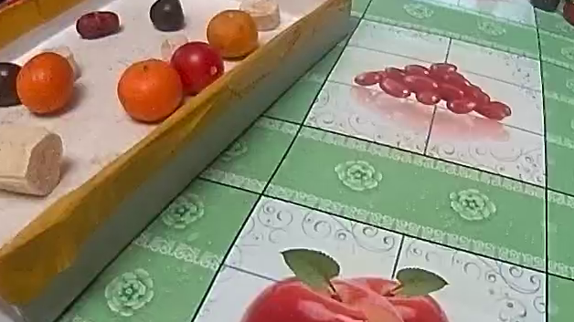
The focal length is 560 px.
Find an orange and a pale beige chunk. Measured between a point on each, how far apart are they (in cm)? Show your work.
Orange: at (151, 88), depth ≈ 27.8 cm
Pale beige chunk: at (19, 158), depth ≈ 22.6 cm
Gap across the image ≈ 6.1 cm
Depth gap = 27.8 - 22.6 = 5.2 cm
Total distance = √(gap across the image² + depth gap²) = √(6.1² + 5.2²) = 8.0 cm
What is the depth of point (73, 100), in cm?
30.5
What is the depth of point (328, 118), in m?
0.307
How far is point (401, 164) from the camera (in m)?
0.283
